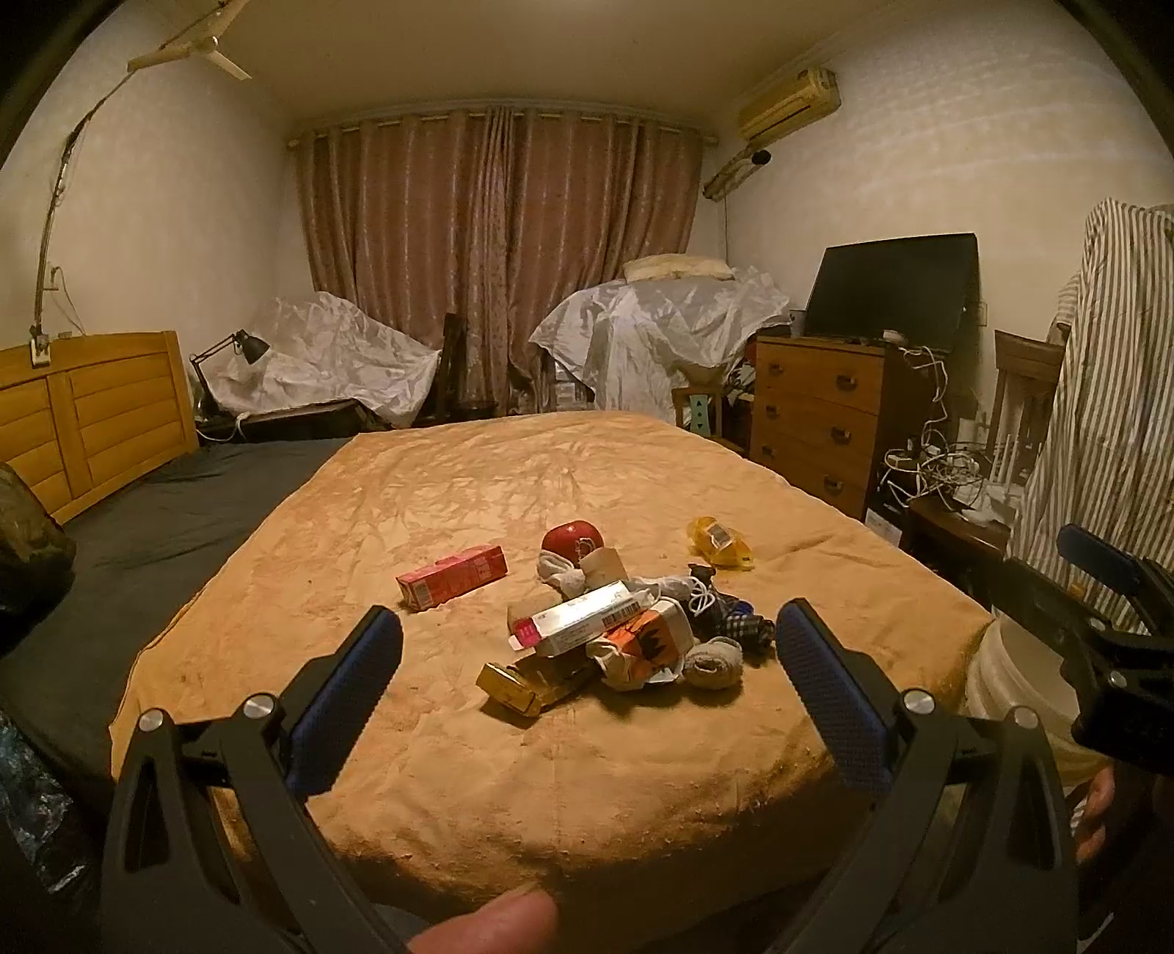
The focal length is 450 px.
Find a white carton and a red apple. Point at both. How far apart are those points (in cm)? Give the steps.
White carton: at (588, 621), depth ≈ 36.3 cm
Red apple: at (573, 541), depth ≈ 54.0 cm
Difference in the image plane ≈ 4.9 cm
Depth difference = 54.0 - 36.3 = 17.7 cm
Distance = √(difference in the image plane² + depth difference²) = √(4.9² + 17.7²) = 18.4 cm
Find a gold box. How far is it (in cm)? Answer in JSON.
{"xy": [514, 687], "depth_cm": 33.3}
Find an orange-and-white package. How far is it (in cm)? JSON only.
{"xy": [650, 639], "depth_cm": 35.3}
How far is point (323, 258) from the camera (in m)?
2.249
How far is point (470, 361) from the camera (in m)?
2.586
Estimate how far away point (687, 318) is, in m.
2.156
